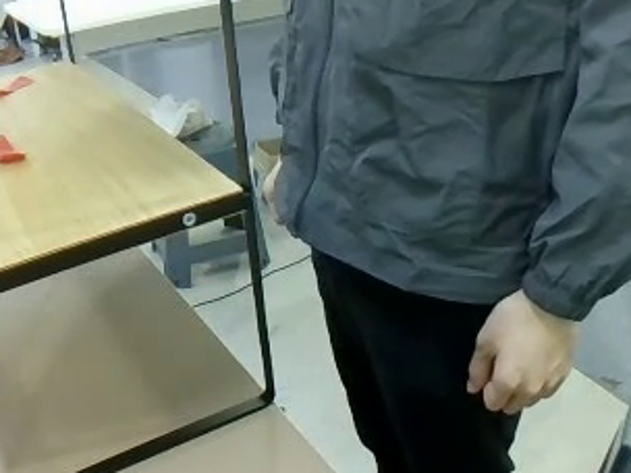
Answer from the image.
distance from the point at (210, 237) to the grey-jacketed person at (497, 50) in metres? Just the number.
1.951
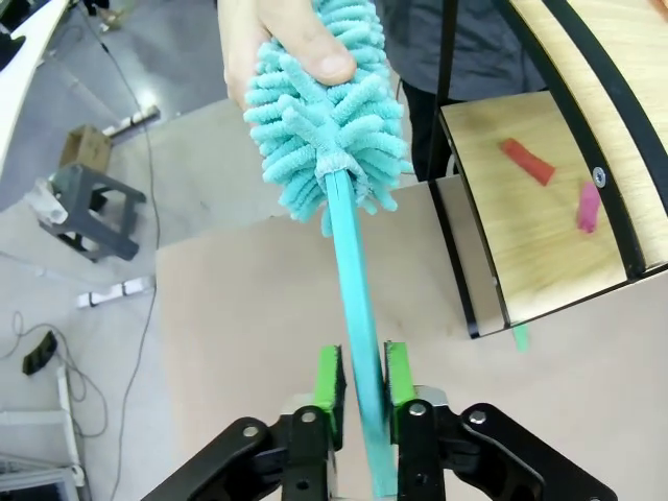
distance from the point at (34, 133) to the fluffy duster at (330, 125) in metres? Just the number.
3.040
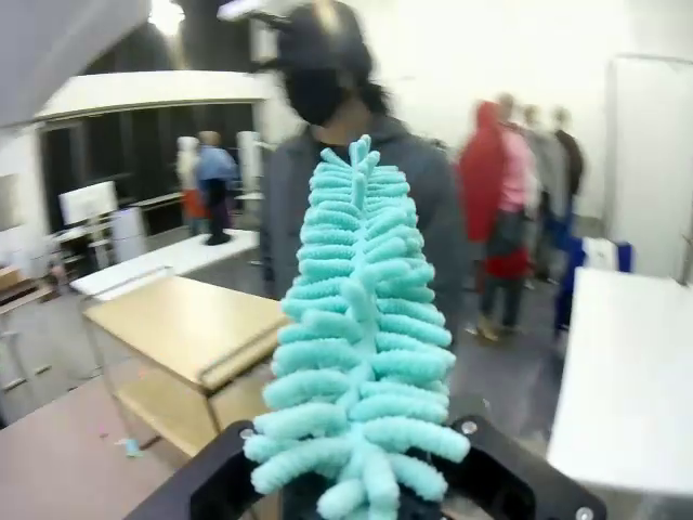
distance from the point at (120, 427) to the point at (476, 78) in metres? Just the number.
4.588
